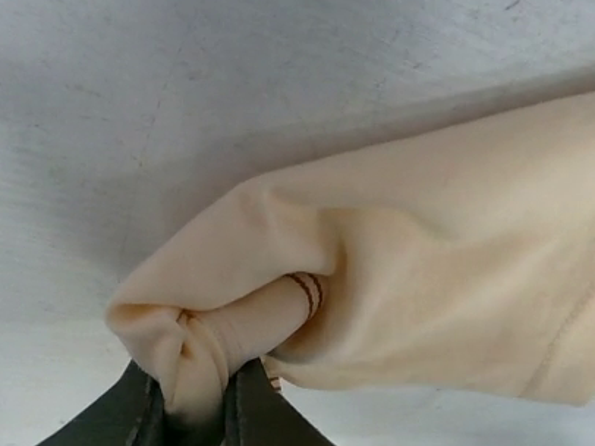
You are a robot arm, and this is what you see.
Compared with the spot at column 323, row 320, is the spot at column 182, row 94 closer to the camera?
yes
What's the camera depth reading for the spot at column 95, row 107?
approx. 98 mm
Quick one: depth of the pale peach cloth located at column 466, row 286?
approx. 143 mm
Quick one: depth of the spot at column 74, row 63?
approx. 90 mm
How much distance separates the camera from the spot at column 13, row 145?
approx. 101 mm
How far into the scene is the spot at column 515, row 209, counting from the camera?
approx. 128 mm
Where along the depth axis is the spot at column 208, row 147, counting from the camera?
approx. 110 mm
Distance between the pale peach cloth located at column 466, row 286 and the spot at column 323, row 320 please
approx. 35 mm
